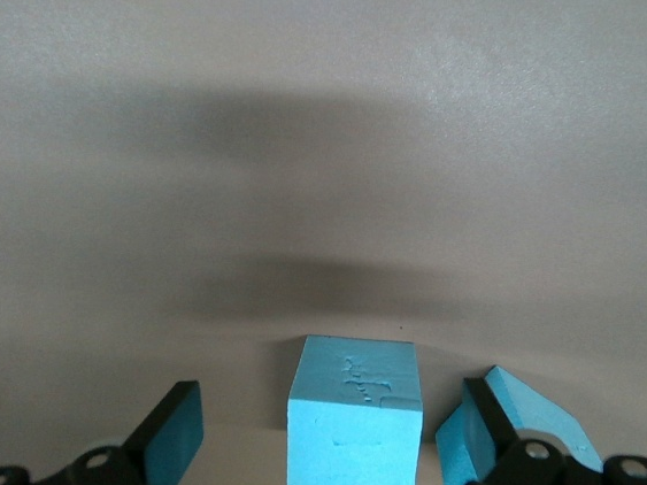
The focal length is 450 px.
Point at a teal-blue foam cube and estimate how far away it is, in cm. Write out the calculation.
Location: (355, 409)
Edge pixels: (289, 416), (422, 416)
Size in pixels = 422 - 289 = 133 px
Real size ≈ 6.1 cm
Distance = focal length × real size / size in pixels = 450 × 6.1 / 133 = 20.6 cm
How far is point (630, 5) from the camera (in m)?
0.20
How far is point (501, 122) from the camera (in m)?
0.22
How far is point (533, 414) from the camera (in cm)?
22.7
